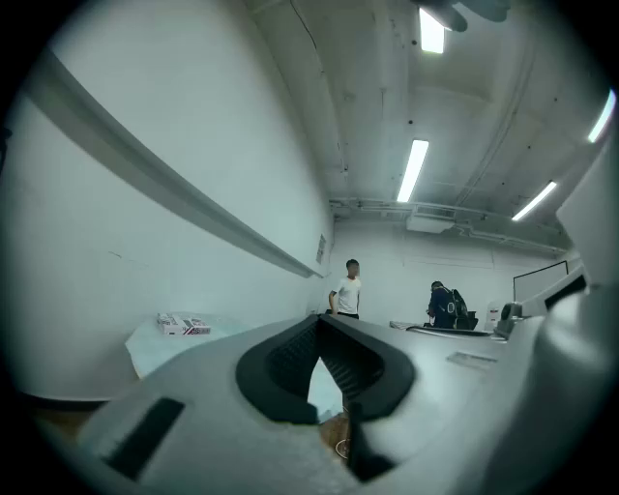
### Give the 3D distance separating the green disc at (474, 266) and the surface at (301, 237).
Not visible

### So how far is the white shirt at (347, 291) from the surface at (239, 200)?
6.2 ft

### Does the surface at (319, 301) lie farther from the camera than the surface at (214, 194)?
Yes

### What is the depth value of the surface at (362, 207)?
10.1 ft

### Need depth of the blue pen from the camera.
Not found

